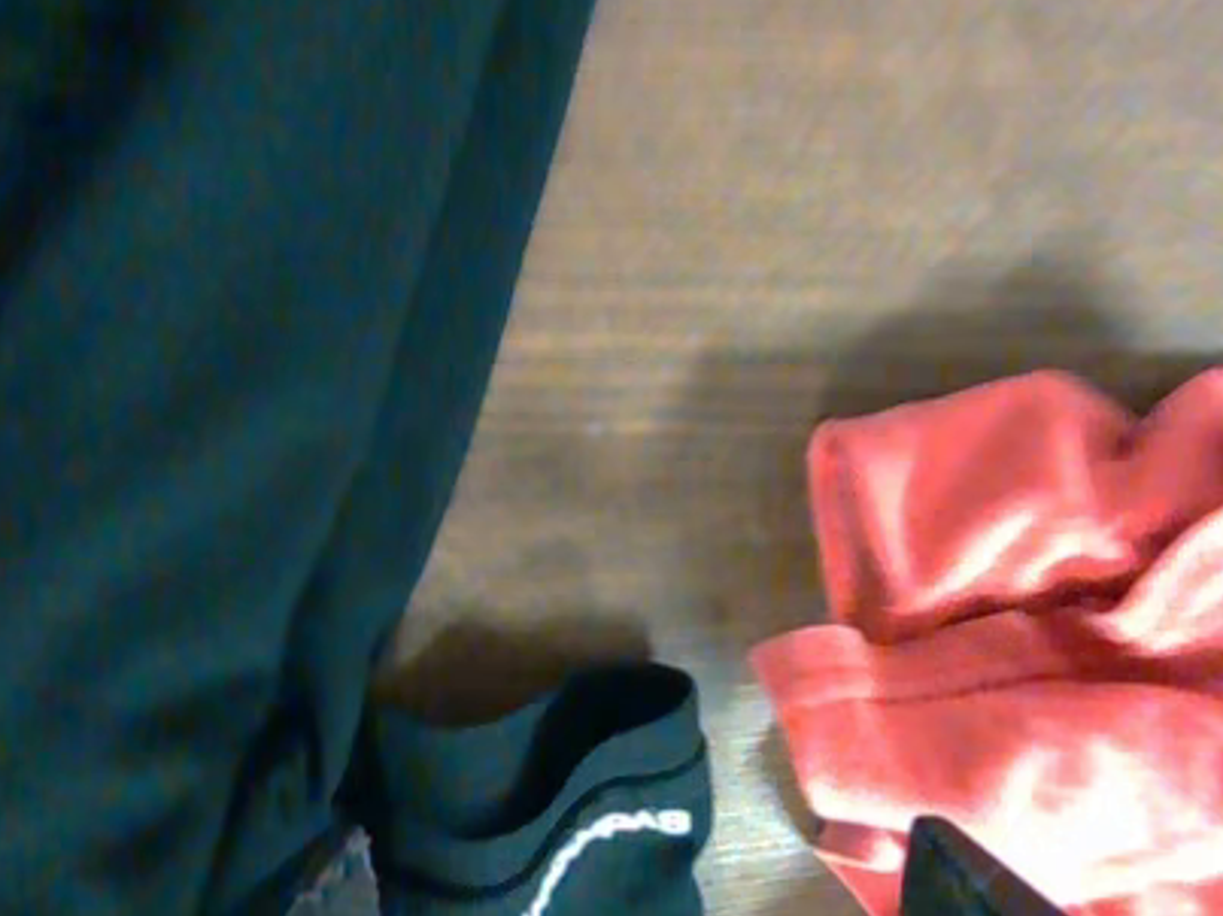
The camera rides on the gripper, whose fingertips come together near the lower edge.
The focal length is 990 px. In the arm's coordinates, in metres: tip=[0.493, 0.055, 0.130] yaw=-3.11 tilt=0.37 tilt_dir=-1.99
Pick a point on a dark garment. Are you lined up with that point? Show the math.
Dark garment: at (101, 229)
Going straight down, the gripper lands at: (543, 595)
Gap right in the picture ≈ -0.084 m
Gap up in the picture ≈ 0.076 m
Picture right, in the arm's axes = (cos(yaw), sin(yaw)) = (cos(-3.11), sin(-3.11)) = (-1.000, -0.032)
Picture up, in the arm's axes = (-sin(yaw), cos(yaw)) = (0.032, -1.000)
Move = gap right × picture right + gap up × picture up = -0.084 × (-1.000, -0.032) + 0.076 × (0.032, -1.000) = (0.086, -0.073) m
Goal = tip + move = (0.493, 0.055) + (0.086, -0.073) = (0.579, -0.018) m
Length of the move = √(0.086² + (-0.073)²) = 0.113 m
Lined up (within 0.02 m)? 0.113 ≥ 0.02, so no
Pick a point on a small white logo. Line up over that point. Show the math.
Small white logo: at (666, 823)
Going straight down, the gripper lands at: (543, 595)
Gap right in the picture ≈ 0.027 m
Gap up in the picture ≈ -0.052 m
Picture right, in the arm's axes = (cos(yaw), sin(yaw)) = (cos(-3.11), sin(-3.11)) = (-1.000, -0.032)
Picture up, in the arm's axes = (-sin(yaw), cos(yaw)) = (0.032, -1.000)
Move = gap right × picture right + gap up × picture up = 0.027 × (-1.000, -0.032) + (-0.052) × (0.032, -1.000) = (-0.029, 0.051) m
Goal = tip + move = (0.493, 0.055) + (-0.029, 0.051) = (0.464, 0.106) m
Length of the move = √((-0.029)² + 0.051²) = 0.059 m
Lined up before moving (within 0.02 m)? 0.059 ≥ 0.02, so no
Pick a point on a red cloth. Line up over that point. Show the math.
Red cloth: at (1212, 656)
Going straight down, the gripper lands at: (543, 595)
Gap right in the picture ≈ 0.134 m
Gap up in the picture ≈ -0.006 m
Picture right, in the arm's axes = (cos(yaw), sin(yaw)) = (cos(-3.11), sin(-3.11)) = (-1.000, -0.032)
Picture up, in the arm's axes = (-sin(yaw), cos(yaw)) = (0.032, -1.000)
Move = gap right × picture right + gap up × picture up = 0.134 × (-1.000, -0.032) + (-0.006) × (0.032, -1.000) = (-0.134, 0.002) m
Goal = tip + move = (0.493, 0.055) + (-0.134, 0.002) = (0.359, 0.057) m
Length of the move = √((-0.134)² + 0.002²) = 0.134 m
Lined up before moving (within 0.02 m)? 0.134 ≥ 0.02, so no
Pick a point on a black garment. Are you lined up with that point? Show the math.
Black garment: at (538, 820)
Going straight down, the gripper lands at: (543, 595)
Gap right in the picture ≈ -0.003 m
Gap up in the picture ≈ -0.042 m
Picture right, in the arm's axes = (cos(yaw), sin(yaw)) = (cos(-3.11), sin(-3.11)) = (-1.000, -0.032)
Picture up, in the arm's axes = (-sin(yaw), cos(yaw)) = (0.032, -1.000)
Move = gap right × picture right + gap up × picture up = -0.003 × (-1.000, -0.032) + (-0.042) × (0.032, -1.000) = (0.002, 0.042) m
Goal = tip + move = (0.493, 0.055) + (0.002, 0.042) = (0.495, 0.097) m
Length of the move = √(0.002² + 0.042²) = 0.042 m
Lined up (within 0.02 m)? 0.042 ≥ 0.02, so no
